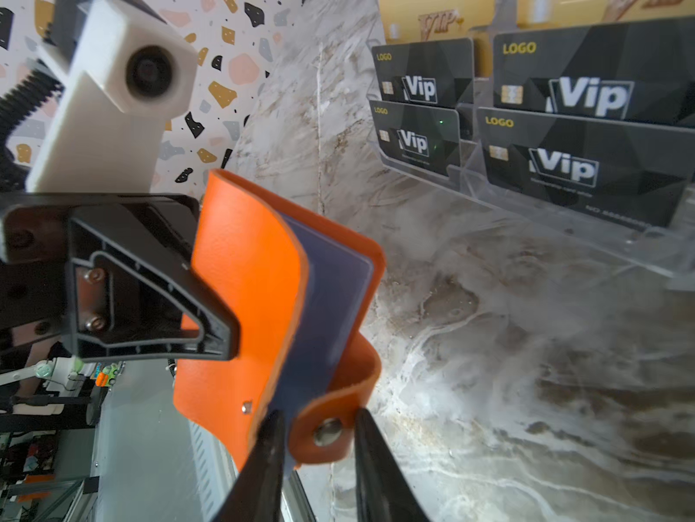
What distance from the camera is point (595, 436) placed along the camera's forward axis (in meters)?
0.14

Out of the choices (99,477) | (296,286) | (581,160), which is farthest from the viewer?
(99,477)

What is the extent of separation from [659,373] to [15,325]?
26.6 cm

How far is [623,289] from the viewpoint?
0.488ft

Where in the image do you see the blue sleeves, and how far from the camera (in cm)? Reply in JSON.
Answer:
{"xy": [328, 294], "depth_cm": 9.3}

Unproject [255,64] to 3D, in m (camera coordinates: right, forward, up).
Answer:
(-0.194, 0.587, 0.381)

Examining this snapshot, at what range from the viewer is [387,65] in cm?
21.3

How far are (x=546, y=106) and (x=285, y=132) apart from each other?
36.0 centimetres

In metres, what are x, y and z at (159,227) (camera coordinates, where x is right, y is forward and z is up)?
(-0.088, 0.128, 0.014)

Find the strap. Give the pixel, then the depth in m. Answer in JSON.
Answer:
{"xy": [325, 434], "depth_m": 0.095}

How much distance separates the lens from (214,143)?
2.002 feet

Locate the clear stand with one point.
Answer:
[585,235]

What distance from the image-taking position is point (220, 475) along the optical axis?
300 mm

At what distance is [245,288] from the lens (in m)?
0.10

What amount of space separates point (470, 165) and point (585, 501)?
0.556 feet

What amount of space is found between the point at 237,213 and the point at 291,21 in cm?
66.6

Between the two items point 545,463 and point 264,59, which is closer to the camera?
point 545,463

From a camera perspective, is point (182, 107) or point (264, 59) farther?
point (264, 59)

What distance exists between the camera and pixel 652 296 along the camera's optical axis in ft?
0.47

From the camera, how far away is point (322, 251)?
0.09 metres
